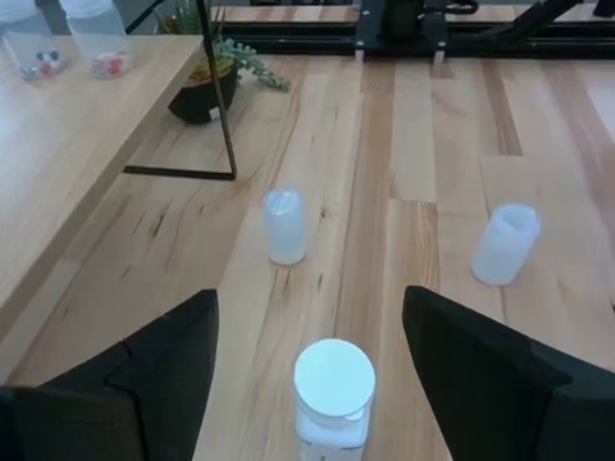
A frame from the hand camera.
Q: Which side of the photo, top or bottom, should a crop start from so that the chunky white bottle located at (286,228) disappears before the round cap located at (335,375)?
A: top
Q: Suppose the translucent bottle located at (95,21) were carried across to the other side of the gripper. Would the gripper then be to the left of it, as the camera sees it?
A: yes
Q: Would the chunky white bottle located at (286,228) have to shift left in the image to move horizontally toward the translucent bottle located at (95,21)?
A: yes
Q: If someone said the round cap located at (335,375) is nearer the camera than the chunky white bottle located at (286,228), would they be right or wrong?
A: right
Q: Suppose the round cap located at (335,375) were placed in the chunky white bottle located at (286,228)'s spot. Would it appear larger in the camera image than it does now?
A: no
